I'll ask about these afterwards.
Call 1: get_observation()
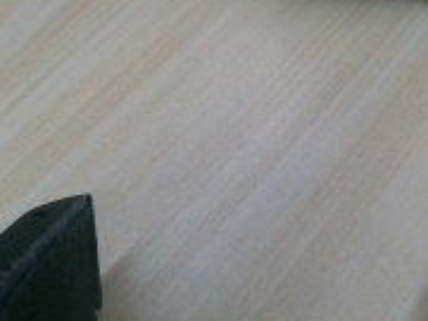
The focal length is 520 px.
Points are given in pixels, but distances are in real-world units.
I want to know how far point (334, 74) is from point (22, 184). 3.1 in
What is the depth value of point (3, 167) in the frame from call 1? Maybe 4.8 in.
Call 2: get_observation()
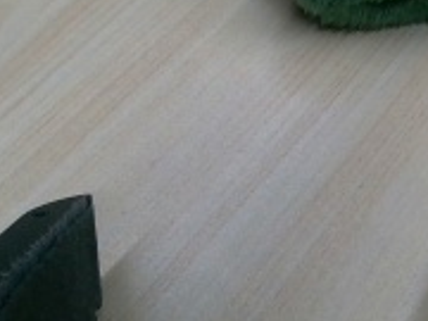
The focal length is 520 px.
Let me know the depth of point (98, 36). Close to 5.6 in.
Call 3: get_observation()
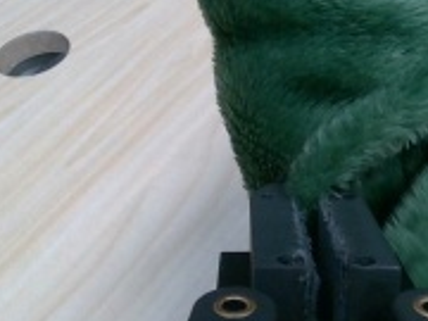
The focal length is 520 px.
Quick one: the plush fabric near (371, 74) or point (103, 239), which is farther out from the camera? That's point (103, 239).
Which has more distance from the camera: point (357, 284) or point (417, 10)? Point (417, 10), I'd say.
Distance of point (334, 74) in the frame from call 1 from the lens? The depth is 5.1 in.
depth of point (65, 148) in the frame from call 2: Around 4.9 in.
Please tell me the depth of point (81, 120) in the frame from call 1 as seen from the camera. It's roughly 5.0 in from the lens.
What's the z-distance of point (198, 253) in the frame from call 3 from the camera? About 9.2 in.
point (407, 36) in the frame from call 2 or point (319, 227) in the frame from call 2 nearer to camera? Point (319, 227) in the frame from call 2 is closest.
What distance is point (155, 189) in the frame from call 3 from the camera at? Maybe 10.4 in.
